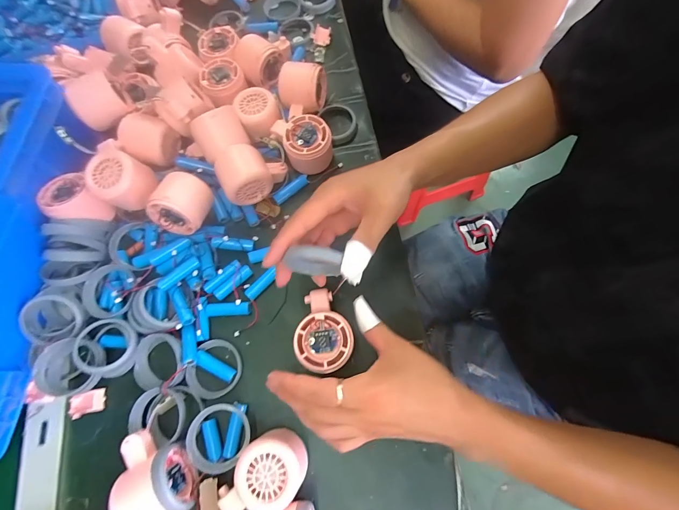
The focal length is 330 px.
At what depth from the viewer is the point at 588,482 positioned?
0.26 metres

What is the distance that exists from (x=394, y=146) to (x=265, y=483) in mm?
593

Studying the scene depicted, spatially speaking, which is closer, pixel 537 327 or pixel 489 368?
pixel 537 327

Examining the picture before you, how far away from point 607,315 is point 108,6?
31.46 inches

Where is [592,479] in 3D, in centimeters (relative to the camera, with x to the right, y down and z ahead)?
(19.5, 17.3, 25.1)

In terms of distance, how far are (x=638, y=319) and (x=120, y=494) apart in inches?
18.55

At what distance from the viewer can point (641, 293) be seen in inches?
10.42

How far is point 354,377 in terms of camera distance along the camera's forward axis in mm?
273

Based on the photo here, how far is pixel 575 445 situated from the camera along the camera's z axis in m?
0.27

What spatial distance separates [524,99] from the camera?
0.35 metres

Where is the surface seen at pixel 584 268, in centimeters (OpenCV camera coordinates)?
(24.6, 1.4, 32.7)

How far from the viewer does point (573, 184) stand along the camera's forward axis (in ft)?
1.13

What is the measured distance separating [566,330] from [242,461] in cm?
35.2

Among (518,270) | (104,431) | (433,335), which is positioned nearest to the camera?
(104,431)

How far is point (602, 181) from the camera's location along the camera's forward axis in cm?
30.0

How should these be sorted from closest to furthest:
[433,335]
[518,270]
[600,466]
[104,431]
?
[600,466] < [104,431] < [518,270] < [433,335]

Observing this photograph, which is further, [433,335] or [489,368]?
[433,335]

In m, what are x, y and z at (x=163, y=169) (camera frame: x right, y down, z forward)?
(-0.229, -0.110, 0.421)

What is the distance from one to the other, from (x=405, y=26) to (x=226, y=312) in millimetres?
596

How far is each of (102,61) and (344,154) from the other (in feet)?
1.11

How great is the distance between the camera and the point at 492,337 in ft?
1.56

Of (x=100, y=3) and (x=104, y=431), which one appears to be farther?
(x=100, y=3)

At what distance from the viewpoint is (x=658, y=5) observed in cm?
23.5
